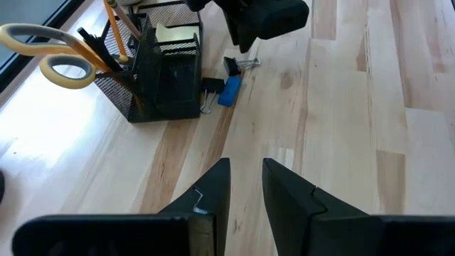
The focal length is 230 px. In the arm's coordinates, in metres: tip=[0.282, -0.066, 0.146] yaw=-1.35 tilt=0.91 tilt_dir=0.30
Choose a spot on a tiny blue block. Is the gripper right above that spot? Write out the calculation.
Tiny blue block: pixel (228, 95)
Going straight down, the gripper lands at: (255, 228)
Offset right in the image ≈ -0.027 m
Offset up in the image ≈ 0.177 m
Image right, in the arm's axes = (cos(yaw), sin(yaw)) = (cos(-1.35), sin(-1.35)) = (0.219, -0.976)
Image up, in the arm's axes = (-sin(yaw), cos(yaw)) = (0.976, 0.219)
Move = offset right · image right + offset up · image up = -0.027 · (0.219, -0.976) + 0.177 · (0.976, 0.219) = (0.167, 0.065) m
Target = tip + move = (0.282, -0.066) + (0.167, 0.065) = (0.449, -0.001) m
Length of the move = √(0.167² + 0.065²) = 0.179 m
Lined up (within 0.02 m)? 0.179 ≥ 0.02, so no
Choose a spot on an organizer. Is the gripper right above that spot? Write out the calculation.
Organizer: pixel (152, 92)
Going straight down, the gripper lands at: (255, 228)
Offset right in the image ≈ -0.124 m
Offset up in the image ≈ 0.162 m
Image right, in the arm's axes = (cos(yaw), sin(yaw)) = (cos(-1.35), sin(-1.35)) = (0.219, -0.976)
Image up, in the arm's axes = (-sin(yaw), cos(yaw)) = (0.976, 0.219)
Move = offset right · image right + offset up · image up = -0.124 · (0.219, -0.976) + 0.162 · (0.976, 0.219) = (0.131, 0.157) m
Target = tip + move = (0.282, -0.066) + (0.131, 0.157) = (0.413, 0.091) m
Length of the move = √(0.131² + 0.157²) = 0.204 m
Lined up (within 0.02 m)? 0.204 ≥ 0.02, so no
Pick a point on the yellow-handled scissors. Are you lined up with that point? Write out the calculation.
Yellow-handled scissors: pixel (72, 54)
Going straight down, the gripper lands at: (255, 228)
Offset right in the image ≈ -0.162 m
Offset up in the image ≈ 0.134 m
Image right, in the arm's axes = (cos(yaw), sin(yaw)) = (cos(-1.35), sin(-1.35)) = (0.219, -0.976)
Image up, in the arm's axes = (-sin(yaw), cos(yaw)) = (0.976, 0.219)
Move = offset right · image right + offset up · image up = -0.162 · (0.219, -0.976) + 0.134 · (0.976, 0.219) = (0.095, 0.187) m
Target = tip + move = (0.282, -0.066) + (0.095, 0.187) = (0.377, 0.121) m
Length of the move = √(0.095² + 0.187²) = 0.210 m
Lined up (within 0.02 m)? 0.210 ≥ 0.02, so no
